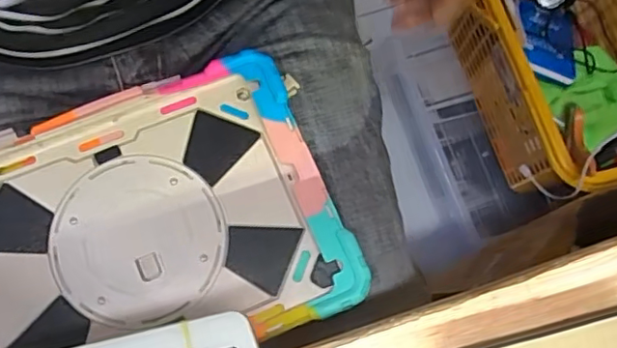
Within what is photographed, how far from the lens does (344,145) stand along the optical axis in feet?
1.375

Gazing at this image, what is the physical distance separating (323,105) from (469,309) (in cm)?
19.3

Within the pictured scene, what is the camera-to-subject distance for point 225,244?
1.267 feet

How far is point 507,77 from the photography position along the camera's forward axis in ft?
2.491

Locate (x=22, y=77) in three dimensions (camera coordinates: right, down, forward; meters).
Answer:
(-0.204, -0.068, 0.406)

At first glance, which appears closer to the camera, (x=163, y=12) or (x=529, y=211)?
(x=163, y=12)

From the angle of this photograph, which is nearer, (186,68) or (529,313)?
(529,313)

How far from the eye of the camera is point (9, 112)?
1.344 ft

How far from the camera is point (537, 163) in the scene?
78.3 centimetres

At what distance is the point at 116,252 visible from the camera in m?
0.379

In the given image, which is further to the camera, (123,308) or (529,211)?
(529,211)

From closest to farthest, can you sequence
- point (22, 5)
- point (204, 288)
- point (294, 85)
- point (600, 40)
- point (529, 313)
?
point (529, 313)
point (22, 5)
point (204, 288)
point (294, 85)
point (600, 40)

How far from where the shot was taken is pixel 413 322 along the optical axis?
0.914 ft

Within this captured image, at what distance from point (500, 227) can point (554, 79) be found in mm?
224

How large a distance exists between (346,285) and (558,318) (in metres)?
0.130

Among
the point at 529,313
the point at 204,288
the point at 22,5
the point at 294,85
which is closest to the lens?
the point at 529,313

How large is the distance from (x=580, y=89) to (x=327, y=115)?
1.828ft

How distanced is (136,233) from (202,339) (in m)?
0.142

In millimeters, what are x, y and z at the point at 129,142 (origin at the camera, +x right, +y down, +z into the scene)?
(-123, -21, 396)

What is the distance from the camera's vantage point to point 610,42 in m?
0.864

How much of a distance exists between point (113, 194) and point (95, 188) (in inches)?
0.51

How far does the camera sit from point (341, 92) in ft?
1.425

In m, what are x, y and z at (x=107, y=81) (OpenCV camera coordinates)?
(-0.145, -0.066, 0.414)
